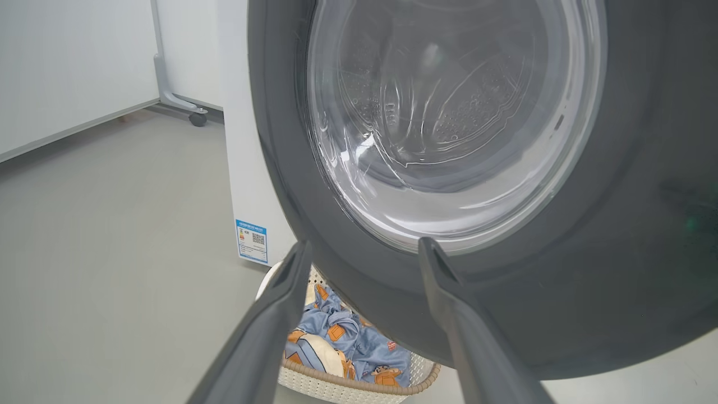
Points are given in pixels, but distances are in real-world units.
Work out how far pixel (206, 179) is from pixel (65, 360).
Just about 53.9 centimeters.

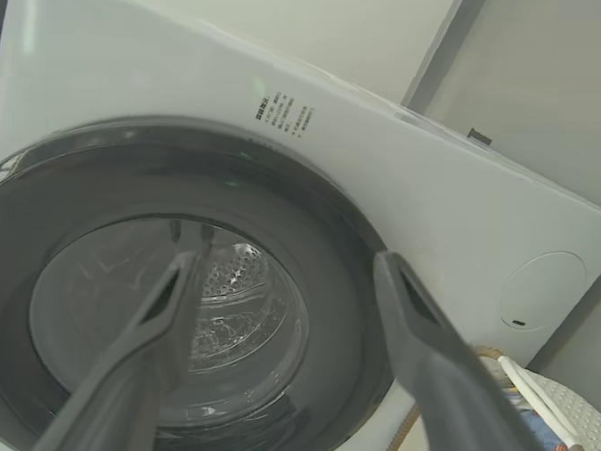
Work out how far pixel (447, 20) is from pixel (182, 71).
Just about 83.0 centimeters.

